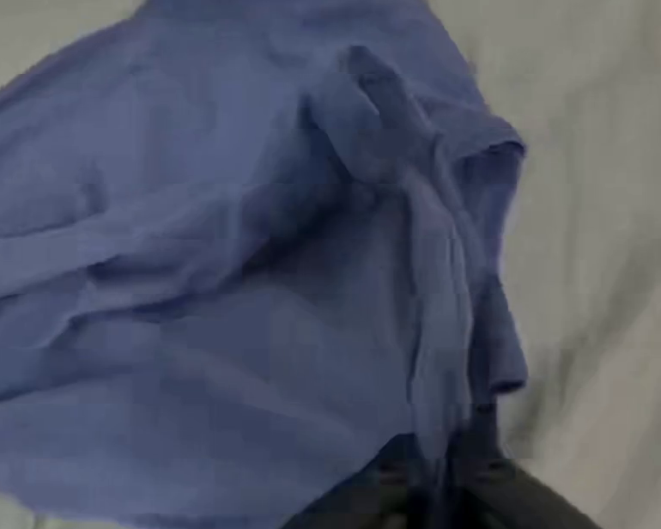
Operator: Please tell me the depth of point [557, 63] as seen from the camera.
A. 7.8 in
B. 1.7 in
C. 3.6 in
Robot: A
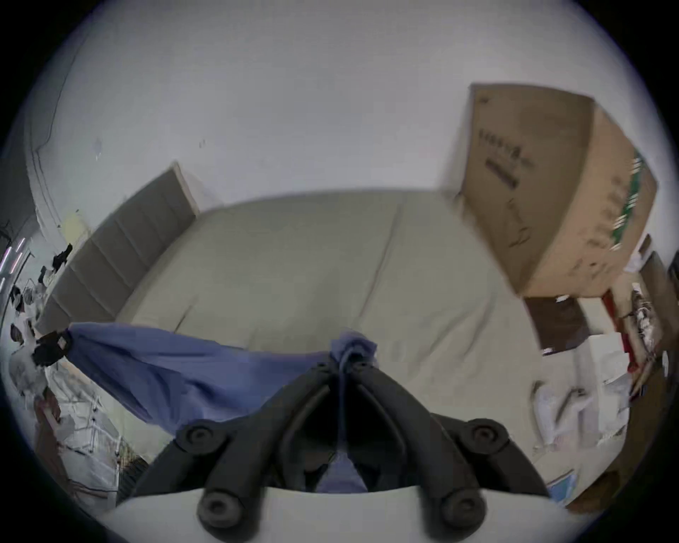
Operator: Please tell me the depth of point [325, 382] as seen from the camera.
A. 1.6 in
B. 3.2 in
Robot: B
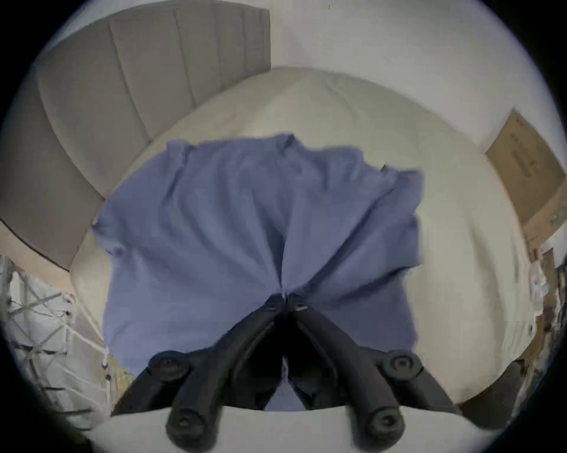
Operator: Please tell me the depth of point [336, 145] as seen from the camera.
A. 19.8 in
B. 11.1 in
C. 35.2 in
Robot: B
